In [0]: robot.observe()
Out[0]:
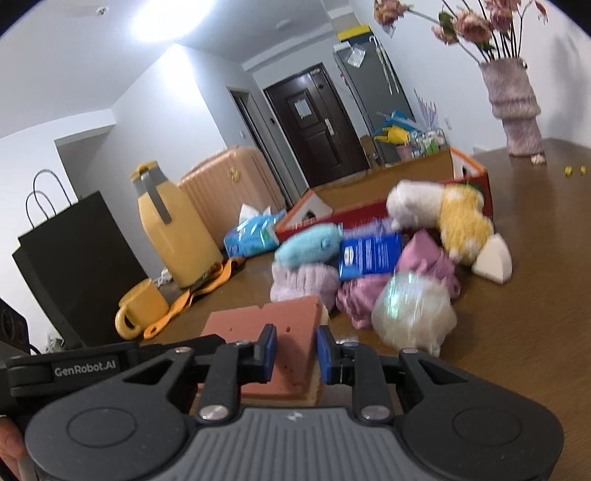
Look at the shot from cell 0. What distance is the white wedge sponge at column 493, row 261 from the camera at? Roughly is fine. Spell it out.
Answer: twenty-two centimetres
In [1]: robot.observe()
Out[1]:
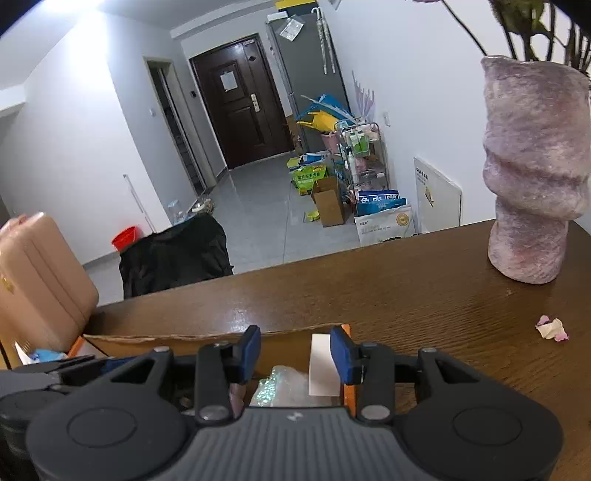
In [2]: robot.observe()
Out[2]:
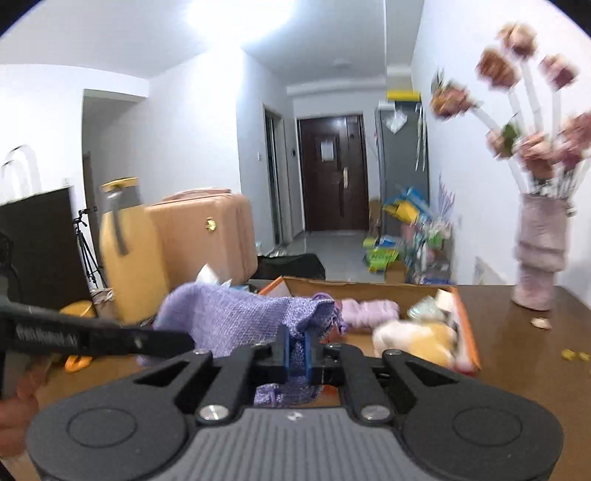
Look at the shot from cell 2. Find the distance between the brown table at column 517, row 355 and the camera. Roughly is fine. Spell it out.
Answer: twenty-eight centimetres
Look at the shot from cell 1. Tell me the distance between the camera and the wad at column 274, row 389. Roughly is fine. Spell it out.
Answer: eighteen centimetres
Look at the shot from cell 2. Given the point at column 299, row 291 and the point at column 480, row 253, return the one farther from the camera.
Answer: the point at column 480, row 253
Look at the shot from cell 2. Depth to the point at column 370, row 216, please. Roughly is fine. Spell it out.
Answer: four hundred twenty-nine centimetres
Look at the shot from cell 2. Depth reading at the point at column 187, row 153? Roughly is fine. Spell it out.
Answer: two hundred seventy-seven centimetres
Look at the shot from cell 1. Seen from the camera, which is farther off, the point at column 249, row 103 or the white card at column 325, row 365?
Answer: the point at column 249, row 103
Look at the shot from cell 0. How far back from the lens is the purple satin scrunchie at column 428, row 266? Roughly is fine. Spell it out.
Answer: twenty-three centimetres
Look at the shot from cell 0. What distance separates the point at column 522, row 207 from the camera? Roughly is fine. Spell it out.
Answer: twenty-nine centimetres
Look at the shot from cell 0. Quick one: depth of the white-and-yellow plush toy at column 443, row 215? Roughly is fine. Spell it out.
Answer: twenty-seven centimetres
